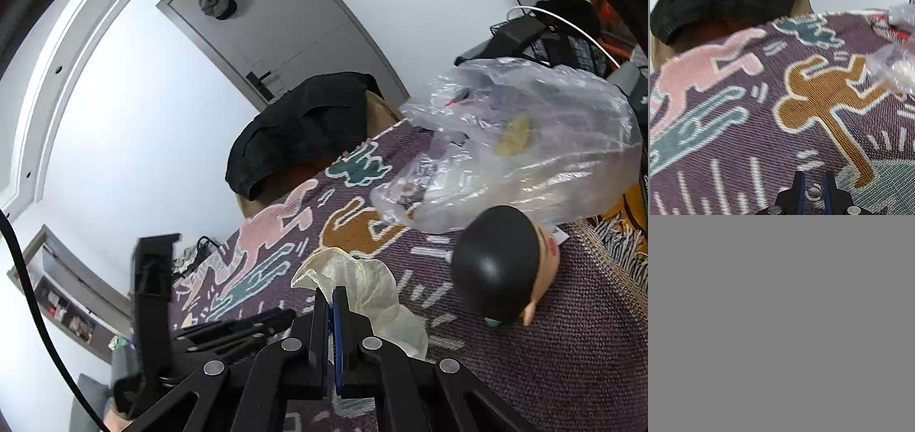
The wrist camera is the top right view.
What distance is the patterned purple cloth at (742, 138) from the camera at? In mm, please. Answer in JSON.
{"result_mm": 190}

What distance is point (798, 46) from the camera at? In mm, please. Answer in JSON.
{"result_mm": 280}

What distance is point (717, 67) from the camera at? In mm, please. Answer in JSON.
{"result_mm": 277}

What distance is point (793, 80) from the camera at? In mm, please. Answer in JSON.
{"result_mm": 234}

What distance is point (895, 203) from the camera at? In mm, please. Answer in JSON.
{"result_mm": 123}

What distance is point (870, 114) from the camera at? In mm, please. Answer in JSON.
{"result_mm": 189}

